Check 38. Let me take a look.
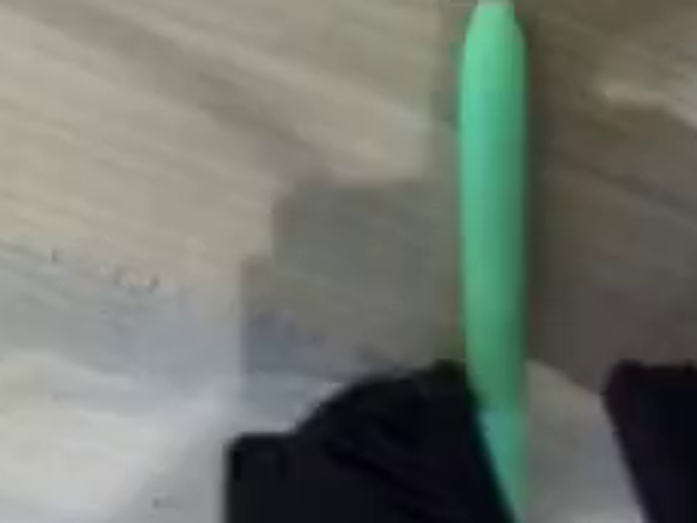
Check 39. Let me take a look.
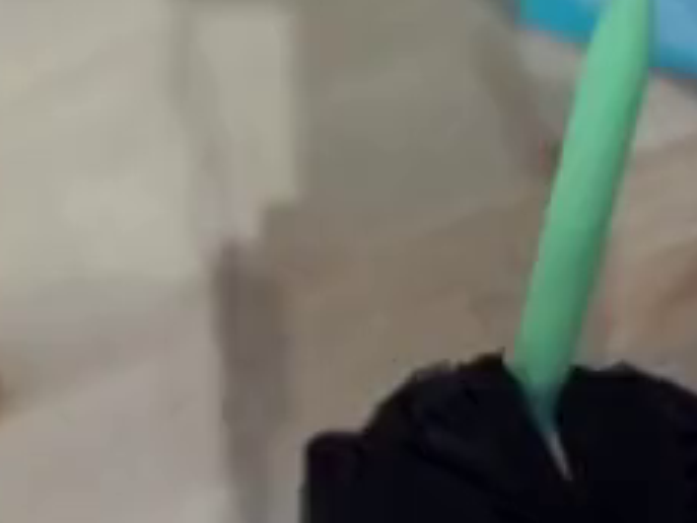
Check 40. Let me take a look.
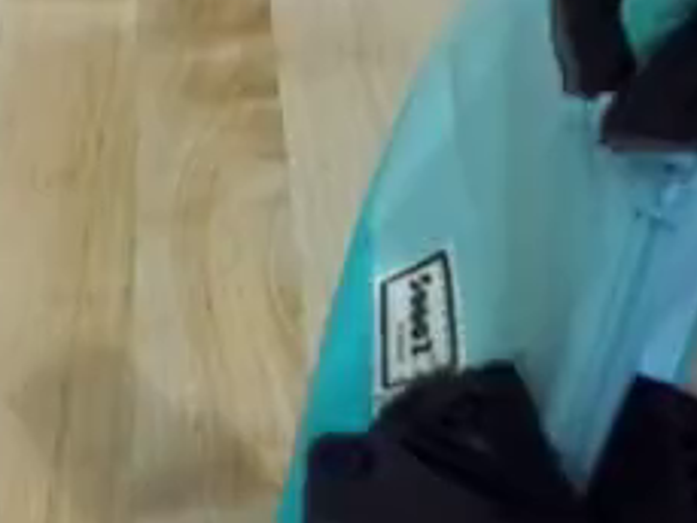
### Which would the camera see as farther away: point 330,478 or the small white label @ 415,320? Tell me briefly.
I'd go with the small white label @ 415,320.

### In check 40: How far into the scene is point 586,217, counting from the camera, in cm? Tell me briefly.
Point 586,217 sits about 18.9cm away.

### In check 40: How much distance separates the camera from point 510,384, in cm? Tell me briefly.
It's about 17.5cm away.

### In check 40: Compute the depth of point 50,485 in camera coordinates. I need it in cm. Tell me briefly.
It's roughly 25.4cm from the lens.

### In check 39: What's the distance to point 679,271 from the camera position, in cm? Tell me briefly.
Somewhere near 31.8cm.

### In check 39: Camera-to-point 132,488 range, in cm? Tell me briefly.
Approximately 30.4cm.

